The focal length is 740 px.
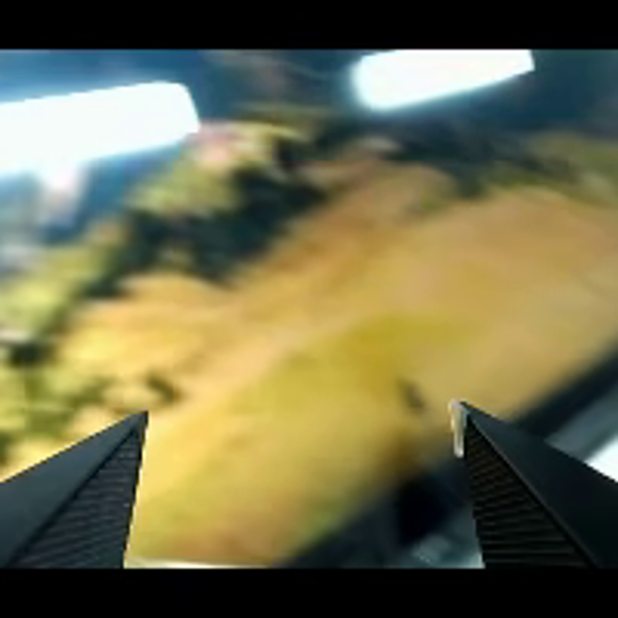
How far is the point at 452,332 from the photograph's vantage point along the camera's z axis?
536 mm

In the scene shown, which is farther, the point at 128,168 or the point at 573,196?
the point at 573,196

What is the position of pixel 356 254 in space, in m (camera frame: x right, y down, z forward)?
(0.031, -0.035, 0.483)

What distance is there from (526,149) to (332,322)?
0.823 feet

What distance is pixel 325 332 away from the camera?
1.525 ft

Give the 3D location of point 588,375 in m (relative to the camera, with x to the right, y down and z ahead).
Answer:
(0.240, 0.057, 0.640)

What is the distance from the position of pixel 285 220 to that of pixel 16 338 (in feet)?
0.565

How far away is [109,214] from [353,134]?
0.179 metres

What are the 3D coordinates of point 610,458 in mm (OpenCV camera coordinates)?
(257, 128, 636)

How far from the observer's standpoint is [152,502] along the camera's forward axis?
0.394m

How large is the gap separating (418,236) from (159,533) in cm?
26.3

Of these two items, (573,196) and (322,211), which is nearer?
(322,211)

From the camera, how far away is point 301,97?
460 millimetres

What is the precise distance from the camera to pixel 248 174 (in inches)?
17.14

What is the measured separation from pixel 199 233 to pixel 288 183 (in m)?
0.070

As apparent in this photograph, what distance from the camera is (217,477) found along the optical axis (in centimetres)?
41.6

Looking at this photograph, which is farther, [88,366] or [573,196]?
[573,196]

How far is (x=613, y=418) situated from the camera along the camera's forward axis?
65.8 centimetres

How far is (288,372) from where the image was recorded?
1.466 feet

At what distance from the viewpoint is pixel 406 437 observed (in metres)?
0.505

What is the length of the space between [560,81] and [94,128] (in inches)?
16.54
